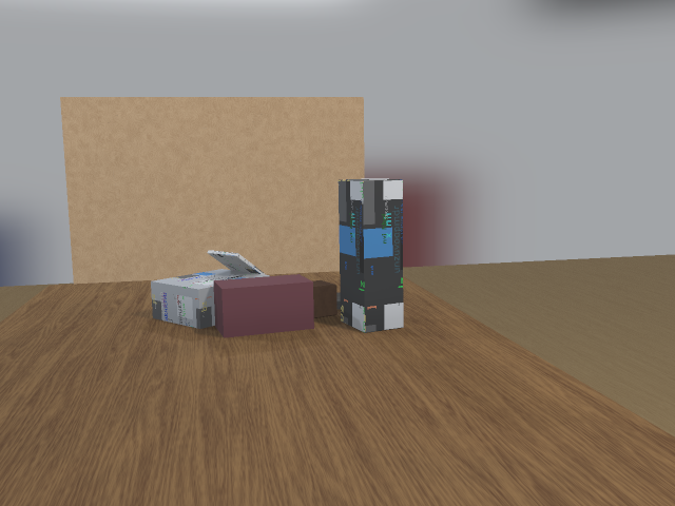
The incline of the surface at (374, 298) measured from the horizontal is 90°.
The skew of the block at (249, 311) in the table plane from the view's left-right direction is 20°.
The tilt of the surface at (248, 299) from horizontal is 90°.
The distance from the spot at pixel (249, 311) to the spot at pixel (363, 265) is 12.1 cm.
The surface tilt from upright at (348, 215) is 0°.
